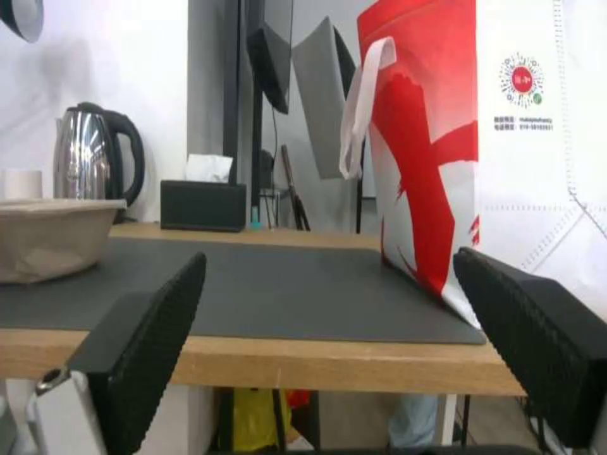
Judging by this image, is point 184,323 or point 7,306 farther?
point 7,306

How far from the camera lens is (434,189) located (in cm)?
33.8

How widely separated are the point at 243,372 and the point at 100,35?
977 millimetres

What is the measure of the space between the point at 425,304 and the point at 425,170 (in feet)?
0.384

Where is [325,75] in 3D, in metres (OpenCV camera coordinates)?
(0.125, -0.730, 1.860)

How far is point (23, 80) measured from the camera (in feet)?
2.908

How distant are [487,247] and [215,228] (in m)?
0.661

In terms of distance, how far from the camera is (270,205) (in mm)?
2271

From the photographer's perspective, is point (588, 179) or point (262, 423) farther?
point (262, 423)

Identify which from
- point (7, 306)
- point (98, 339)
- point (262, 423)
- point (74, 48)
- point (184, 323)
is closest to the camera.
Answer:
point (98, 339)

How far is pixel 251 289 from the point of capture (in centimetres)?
38.7

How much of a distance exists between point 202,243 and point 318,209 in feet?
9.066

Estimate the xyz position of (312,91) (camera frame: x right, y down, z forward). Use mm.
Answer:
(48, -716, 2028)

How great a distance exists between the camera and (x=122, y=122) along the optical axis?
82.4cm

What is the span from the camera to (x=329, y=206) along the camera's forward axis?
11.029 ft

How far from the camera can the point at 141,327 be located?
0.267ft

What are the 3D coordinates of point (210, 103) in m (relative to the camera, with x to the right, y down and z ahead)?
(-0.333, -0.347, 1.071)

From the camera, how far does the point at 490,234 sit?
30.7cm

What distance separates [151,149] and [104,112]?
0.458ft

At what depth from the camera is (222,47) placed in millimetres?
1169

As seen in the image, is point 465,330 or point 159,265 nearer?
point 465,330

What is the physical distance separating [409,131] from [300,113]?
2.991 m

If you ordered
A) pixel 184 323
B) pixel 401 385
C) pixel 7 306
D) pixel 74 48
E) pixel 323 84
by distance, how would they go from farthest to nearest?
pixel 323 84 > pixel 74 48 > pixel 7 306 > pixel 401 385 > pixel 184 323
